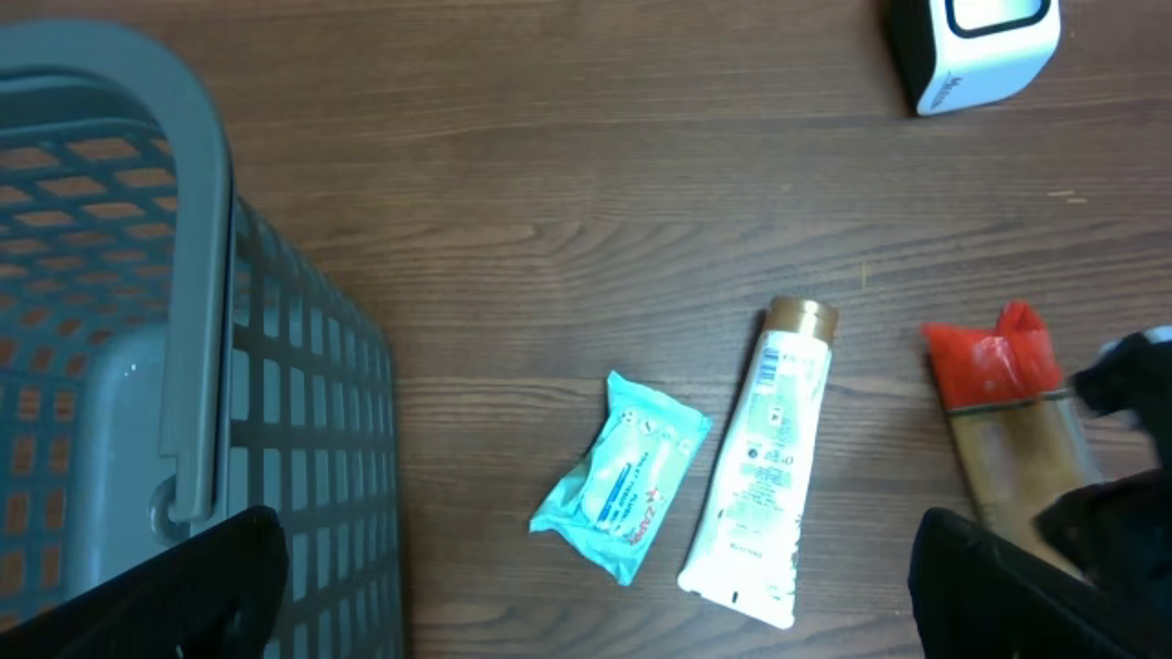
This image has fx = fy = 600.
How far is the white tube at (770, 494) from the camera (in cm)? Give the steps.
Physical size ≈ 21.2 cm
Opposite edges: (733, 609), (831, 307)
Size in pixels = sqrt((831 - 733)^2 + (609 - 307)^2) = 318 px
Depth = focal length * physical size / size in pixels = 600 * 21.2 / 318 = 40.0 cm
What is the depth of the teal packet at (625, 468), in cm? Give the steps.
Physical size ≈ 12.2 cm
Opposite edges: (580, 552), (664, 396)
Size in pixels = sqrt((664 - 580)^2 + (552 - 396)^2) = 177 px
Depth = focal length * physical size / size in pixels = 600 * 12.2 / 177 = 41.4 cm
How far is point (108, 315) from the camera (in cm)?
41.0
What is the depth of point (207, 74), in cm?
52.6
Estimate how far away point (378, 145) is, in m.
0.500
